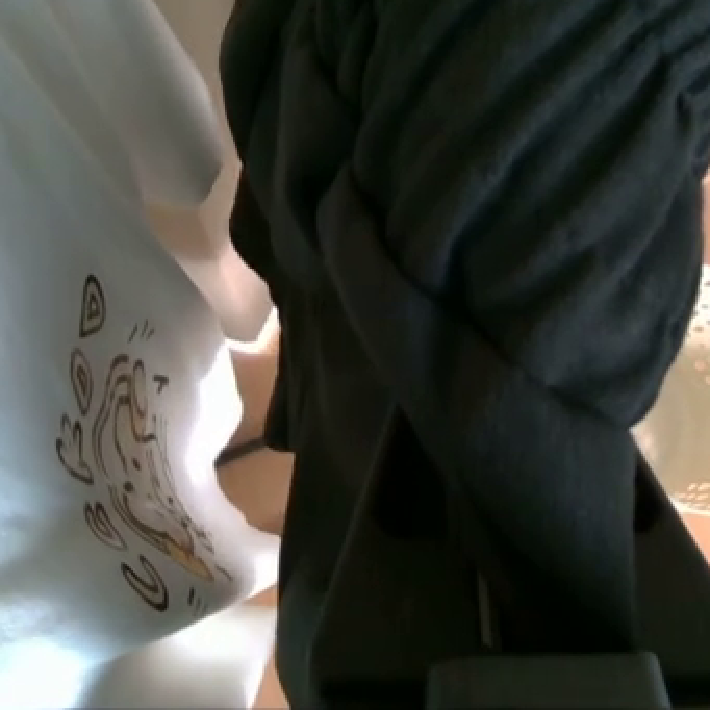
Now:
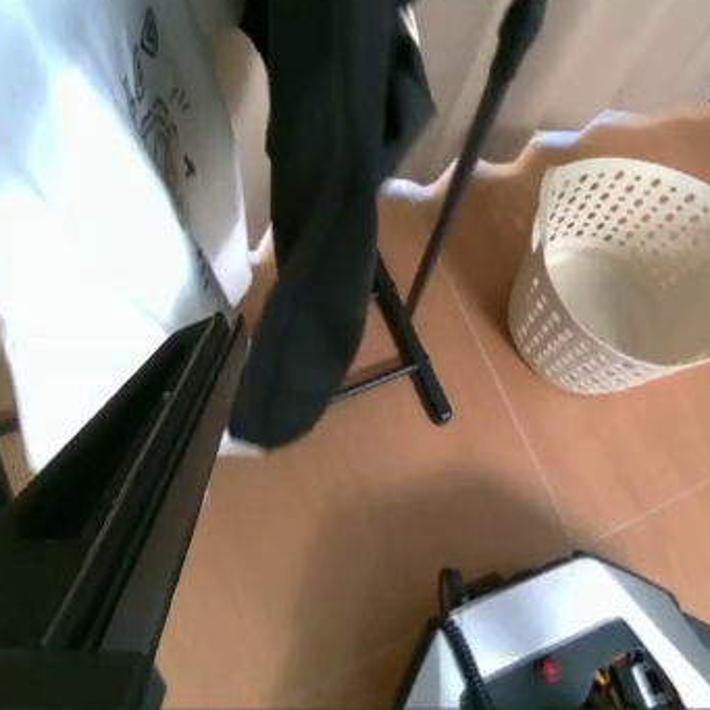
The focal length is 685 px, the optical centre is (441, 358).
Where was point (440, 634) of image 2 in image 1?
out of view
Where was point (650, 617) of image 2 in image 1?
out of view
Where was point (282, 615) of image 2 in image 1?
out of view
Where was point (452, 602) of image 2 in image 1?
out of view
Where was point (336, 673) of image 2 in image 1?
out of view
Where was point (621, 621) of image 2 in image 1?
out of view
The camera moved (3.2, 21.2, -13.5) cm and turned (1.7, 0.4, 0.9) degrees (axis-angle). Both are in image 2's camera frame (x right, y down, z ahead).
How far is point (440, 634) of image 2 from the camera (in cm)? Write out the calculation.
Match in image 1: out of view, so can't triangulate
Depth: about 97.5 cm
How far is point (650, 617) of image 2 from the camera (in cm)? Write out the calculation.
Match in image 1: out of view, so can't triangulate
Depth: about 101.3 cm
